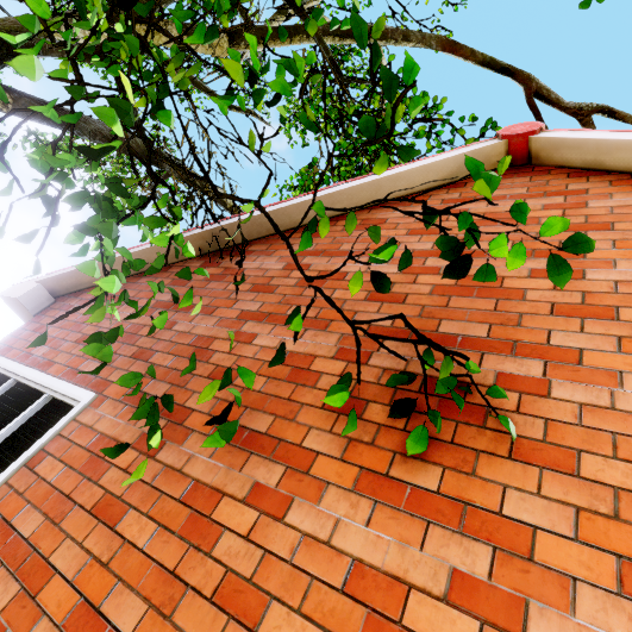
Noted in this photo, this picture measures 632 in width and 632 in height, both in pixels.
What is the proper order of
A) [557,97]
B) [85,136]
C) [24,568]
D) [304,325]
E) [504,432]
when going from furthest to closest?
[557,97] → [85,136] → [304,325] → [24,568] → [504,432]

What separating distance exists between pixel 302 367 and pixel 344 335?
38 centimetres

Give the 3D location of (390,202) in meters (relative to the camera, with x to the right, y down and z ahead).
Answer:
(0.85, -1.29, 4.24)

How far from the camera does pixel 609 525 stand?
1.42 metres

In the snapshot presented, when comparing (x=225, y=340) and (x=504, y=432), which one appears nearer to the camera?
(x=504, y=432)

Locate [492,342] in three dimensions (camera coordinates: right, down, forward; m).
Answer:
(1.04, 0.15, 2.24)

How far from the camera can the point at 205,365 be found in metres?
2.94

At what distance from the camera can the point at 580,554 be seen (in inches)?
54.6

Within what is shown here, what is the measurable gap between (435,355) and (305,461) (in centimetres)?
97

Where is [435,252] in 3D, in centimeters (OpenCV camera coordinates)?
(101, -54, 317)

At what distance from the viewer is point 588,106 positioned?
6.98m

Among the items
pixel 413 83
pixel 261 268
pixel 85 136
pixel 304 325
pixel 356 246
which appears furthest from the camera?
pixel 85 136

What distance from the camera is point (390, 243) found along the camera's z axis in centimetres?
172

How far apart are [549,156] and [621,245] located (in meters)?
1.64

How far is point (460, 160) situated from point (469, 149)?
146 millimetres

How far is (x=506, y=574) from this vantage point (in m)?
1.41

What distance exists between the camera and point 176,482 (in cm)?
219

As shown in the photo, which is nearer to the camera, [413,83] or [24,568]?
[413,83]

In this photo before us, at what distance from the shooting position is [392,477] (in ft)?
5.97

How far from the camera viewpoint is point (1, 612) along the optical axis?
1.93 meters

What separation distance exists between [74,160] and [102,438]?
5.89ft

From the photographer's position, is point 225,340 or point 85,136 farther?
point 85,136

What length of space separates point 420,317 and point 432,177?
7.32 ft
